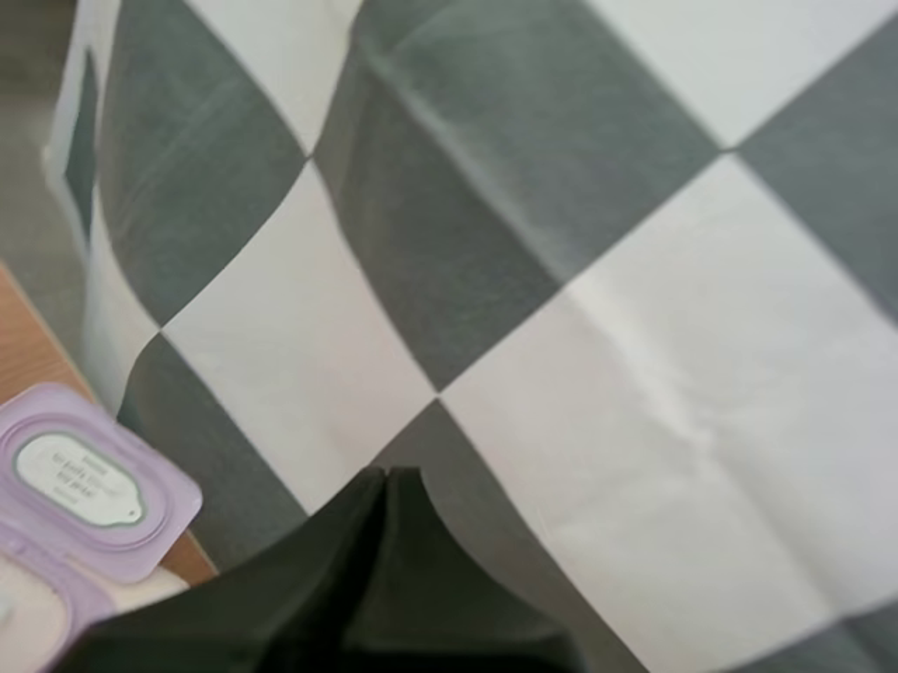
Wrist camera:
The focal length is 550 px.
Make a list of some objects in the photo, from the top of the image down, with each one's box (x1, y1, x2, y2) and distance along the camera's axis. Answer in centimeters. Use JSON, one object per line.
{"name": "checkered cloth", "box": [48, 0, 898, 673], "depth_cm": 21.1}
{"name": "purple wet wipes pack", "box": [0, 383, 202, 583], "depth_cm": 28.3}
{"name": "purple wet wipes pack", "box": [0, 522, 115, 670], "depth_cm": 25.2}

